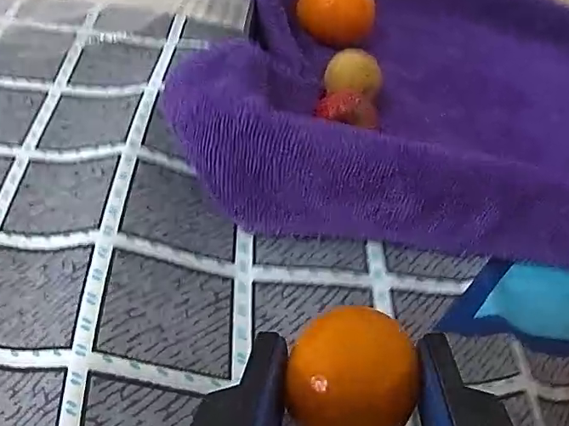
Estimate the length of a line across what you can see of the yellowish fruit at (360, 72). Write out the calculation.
Actual span ≈ 2.3 cm
Endpoints: (326, 68), (382, 76)
Span in the image = sqrt((382 - 326)^2 + (76 - 68)^2) = 57 px
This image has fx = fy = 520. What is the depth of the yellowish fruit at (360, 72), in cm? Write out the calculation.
Depth = focal length * actual span / span in the image = 520 * 2.3 / 57 = 21.0 cm
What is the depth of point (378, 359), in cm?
10.2
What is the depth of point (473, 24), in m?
0.319
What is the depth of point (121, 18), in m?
0.221
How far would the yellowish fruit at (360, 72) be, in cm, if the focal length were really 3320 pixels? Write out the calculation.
Depth = focal length * actual span / span in the image = 3320 * 2.3 / 57 = 134.0 cm
